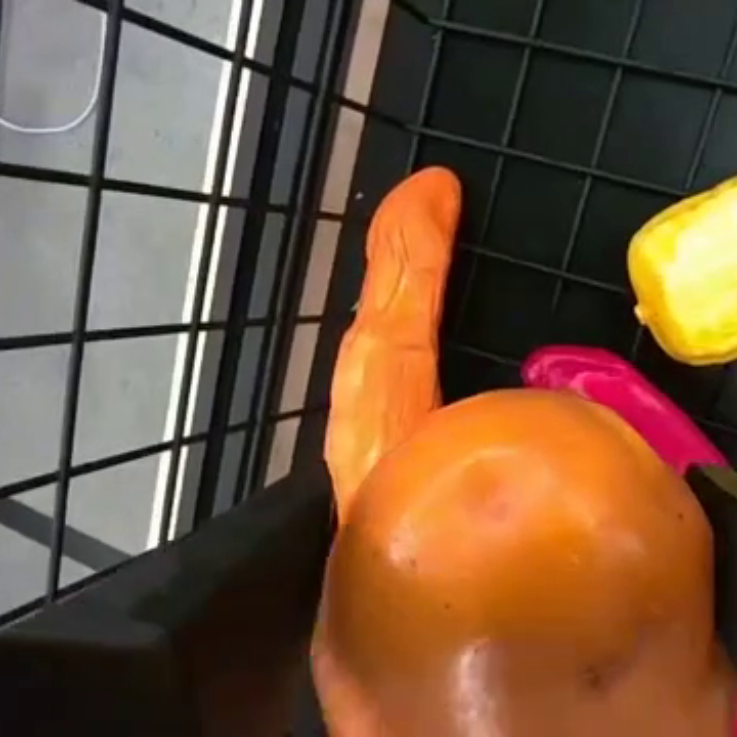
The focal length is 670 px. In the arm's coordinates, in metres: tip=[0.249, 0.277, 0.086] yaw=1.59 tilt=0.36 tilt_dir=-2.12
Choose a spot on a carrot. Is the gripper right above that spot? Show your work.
Carrot: at (394, 316)
Spot straight below the gripper: (511, 490)
Offset right in the picture ≈ -0.043 m
Offset up in the picture ≈ 0.025 m
Picture right, in the arm's axes = (cos(yaw), sin(yaw)) = (cos(1.59), sin(1.59)) = (-0.019, 1.000)
Picture up, in the arm's axes = (-sin(yaw), cos(yaw)) = (-1.000, -0.019)
Move = offset right × picture right + offset up × picture up = -0.043 × (-0.019, 1.000) + 0.025 × (-1.000, -0.019) = (-0.024, -0.043) m
Target = tip + move = (0.249, 0.277) + (-0.024, -0.043) = (0.225, 0.234) m
Distance to move = √((-0.024)² + (-0.043)²) = 0.049 m
Lined up (within 0.02 m)? 0.049 ≥ 0.02, so no
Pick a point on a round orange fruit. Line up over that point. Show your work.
Round orange fruit: at (525, 564)
Spot straight below the gripper: (511, 490)
Offset right in the picture ≈ 0.009 m
Offset up in the picture ≈ 0.002 m
Picture right, in the arm's axes = (cos(yaw), sin(yaw)) = (cos(1.59), sin(1.59)) = (-0.019, 1.000)
Picture up, in the arm's axes = (-sin(yaw), cos(yaw)) = (-1.000, -0.019)
Move = offset right × picture right + offset up × picture up = 0.009 × (-0.019, 1.000) + 0.002 × (-1.000, -0.019) = (-0.002, 0.009) m
Target = tip + move = (0.249, 0.277) + (-0.002, 0.009) = (0.247, 0.286) m
Distance to move = √((-0.002)² + 0.009²) = 0.009 m
Lined up before moving (within 0.02 m)? 0.009 < 0.02, so yes
